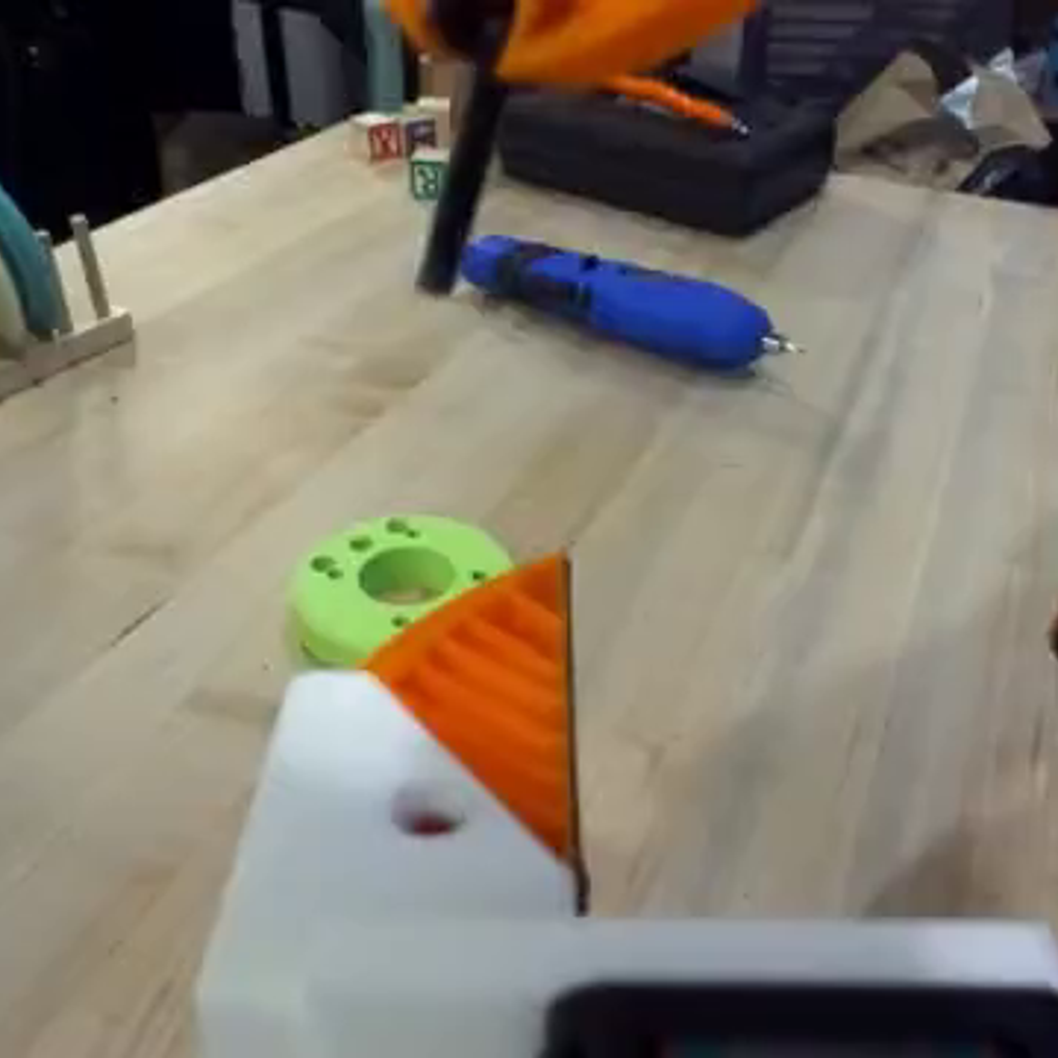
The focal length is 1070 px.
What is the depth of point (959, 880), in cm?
34.1
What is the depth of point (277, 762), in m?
0.144
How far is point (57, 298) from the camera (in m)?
0.577
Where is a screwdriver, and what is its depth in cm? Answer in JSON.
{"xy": [668, 312], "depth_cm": 60.4}
